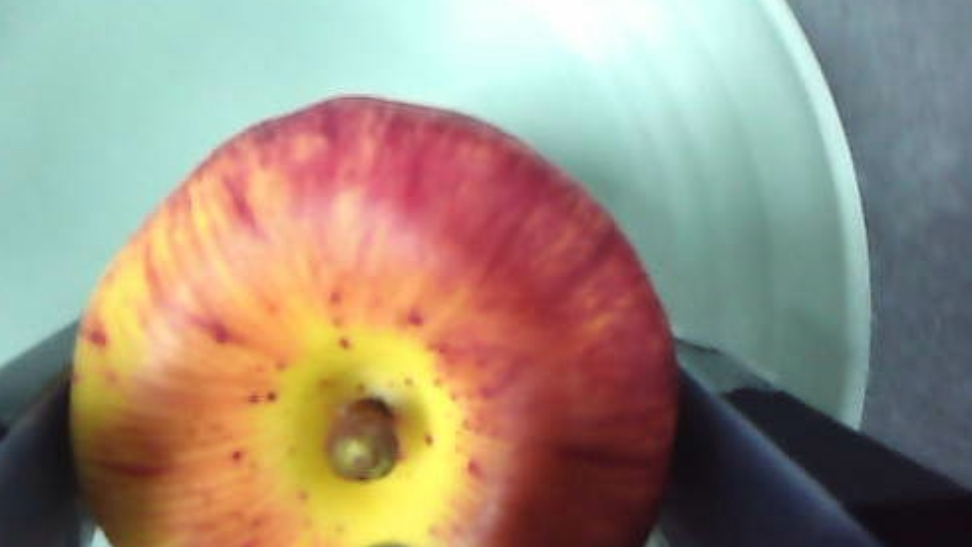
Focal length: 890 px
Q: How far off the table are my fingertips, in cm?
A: 3.5
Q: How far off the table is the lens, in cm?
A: 16.8
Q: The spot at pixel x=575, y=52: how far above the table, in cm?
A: 0.0
